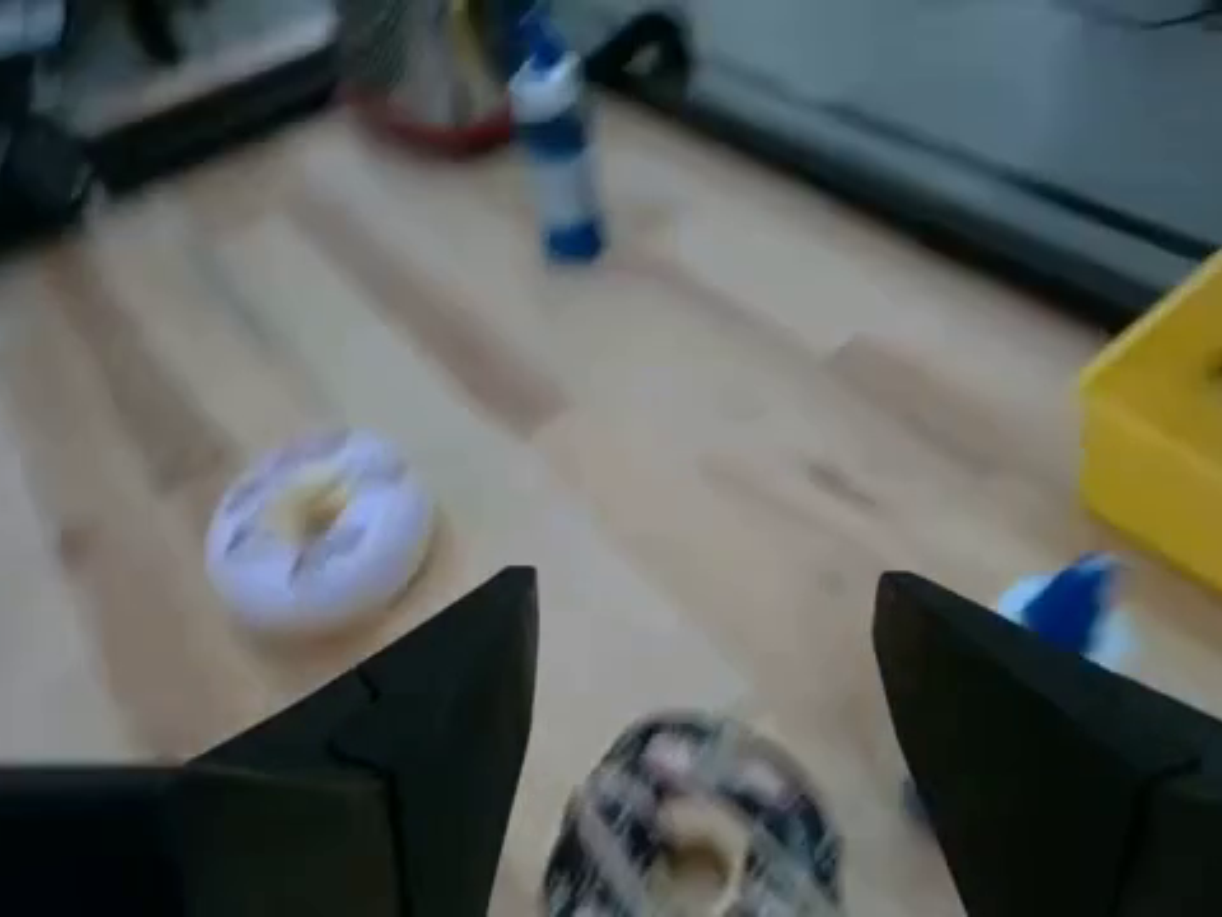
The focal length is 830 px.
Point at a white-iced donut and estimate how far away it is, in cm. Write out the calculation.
Position in the image: (322, 518)
Opposite edges: (217, 585), (419, 484)
Apparent span = sqrt((419 - 217)**2 + (585 - 484)**2) = 226 px
Real span ~ 7.9 cm
Distance = focal length * real span / apparent span = 830 * 7.9 / 226 = 29.0 cm
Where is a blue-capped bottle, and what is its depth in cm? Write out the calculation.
Position in the image: (543, 87)
Opposite edges: (520, 140), (586, 131)
Apparent span = sqrt((586 - 520)**2 + (140 - 131)**2) = 67 px
Real span ~ 3.2 cm
Distance = focal length * real span / apparent span = 830 * 3.2 / 67 = 39.6 cm
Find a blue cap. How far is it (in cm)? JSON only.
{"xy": [1065, 612], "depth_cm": 16.1}
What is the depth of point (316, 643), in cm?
30.0
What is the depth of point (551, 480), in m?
0.341
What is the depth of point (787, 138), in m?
0.476
